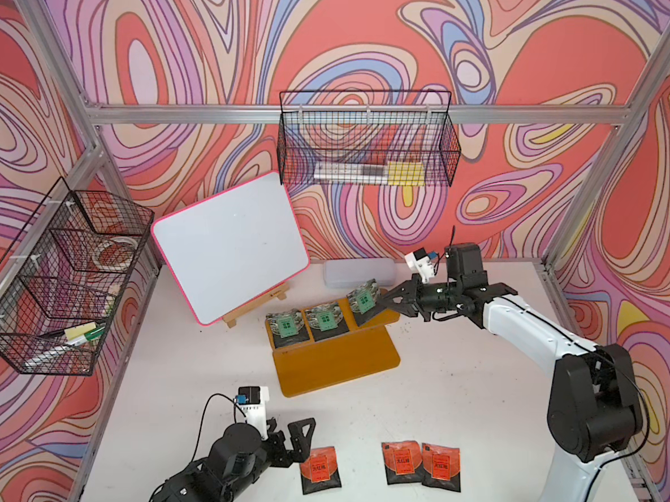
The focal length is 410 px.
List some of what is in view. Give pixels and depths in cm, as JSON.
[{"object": "tape roll in basket", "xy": [130, 242], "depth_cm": 89.2}, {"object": "yellow sticky notes block", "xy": [413, 171], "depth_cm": 92.9}, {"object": "wooden whiteboard easel stand", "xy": [279, 292], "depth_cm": 110.0}]
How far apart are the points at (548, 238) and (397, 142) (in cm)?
56.0
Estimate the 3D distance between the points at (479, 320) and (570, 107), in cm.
58.3
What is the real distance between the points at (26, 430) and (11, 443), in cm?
3.9
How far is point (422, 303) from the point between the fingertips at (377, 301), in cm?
10.6
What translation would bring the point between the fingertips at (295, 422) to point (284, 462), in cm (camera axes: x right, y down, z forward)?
-0.9, 3.8, -10.1
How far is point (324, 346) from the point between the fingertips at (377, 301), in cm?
14.8
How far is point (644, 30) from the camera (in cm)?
79.9
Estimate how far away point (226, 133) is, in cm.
96.3
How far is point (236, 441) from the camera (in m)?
0.597
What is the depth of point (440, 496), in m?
0.822
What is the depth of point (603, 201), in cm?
102.9
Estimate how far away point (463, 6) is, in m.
0.786
